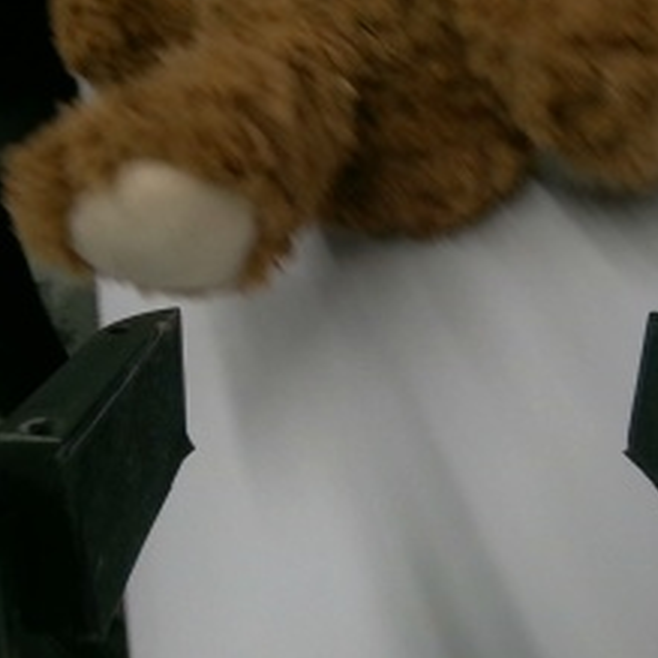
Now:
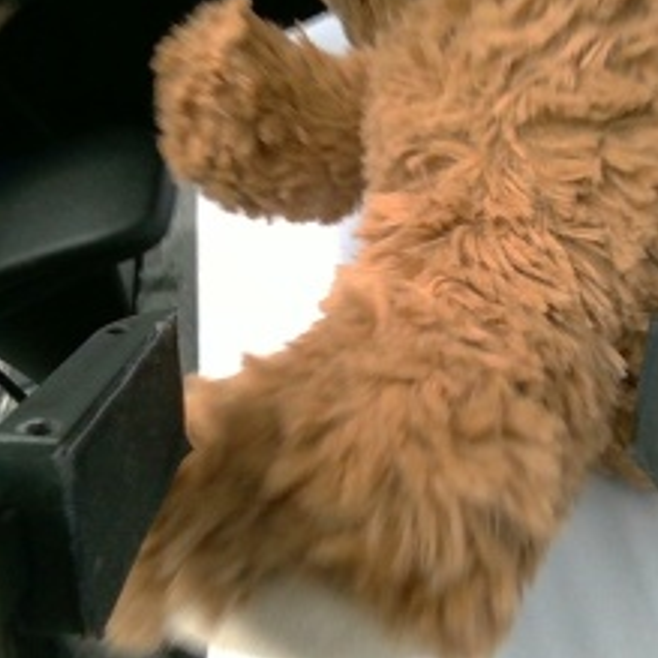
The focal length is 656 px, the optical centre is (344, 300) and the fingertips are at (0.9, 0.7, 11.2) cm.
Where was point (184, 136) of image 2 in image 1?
[72, 29]
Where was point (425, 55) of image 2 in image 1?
out of view
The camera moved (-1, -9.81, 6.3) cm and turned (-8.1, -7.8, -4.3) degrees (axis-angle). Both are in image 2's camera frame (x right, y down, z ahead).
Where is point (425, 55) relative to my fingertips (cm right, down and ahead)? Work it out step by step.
Same point in image 1: out of view, so can't triangulate
Depth by eye ≈ 15.0 cm
Right of the camera = (x - centre x) · depth / focal length = (425 - 344) · 15.0 / 656 = 1.9 cm
Down from the camera = (y - centre y) · depth / focal length = (55 - 300) · 15.0 / 656 = -5.6 cm
From the fingertips = (right, down, depth) - fingertips = (1.9, -5.6, 15.0) - (0.9, 0.7, 11.2) = (1.0, -6.3, 3.8) cm
If I closed now, would that point be between the fingertips? no
